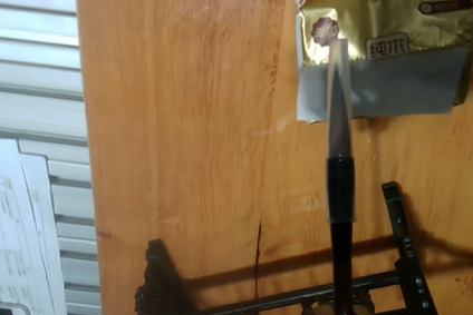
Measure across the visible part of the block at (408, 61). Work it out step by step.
Real size ≈ 12.0 cm
Edges: (298, 61), (472, 61)
Apparent size = 472 - 298 = 174 px
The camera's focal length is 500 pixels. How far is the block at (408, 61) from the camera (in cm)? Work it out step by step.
Distance = focal length × real size / apparent size = 500 × 12.0 / 174 = 34.5 cm
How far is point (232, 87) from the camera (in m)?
0.435
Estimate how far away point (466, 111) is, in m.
0.434
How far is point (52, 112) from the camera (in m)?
0.461
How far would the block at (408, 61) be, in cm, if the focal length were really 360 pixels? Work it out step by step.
Distance = focal length × real size / apparent size = 360 × 12.0 / 174 = 24.8 cm
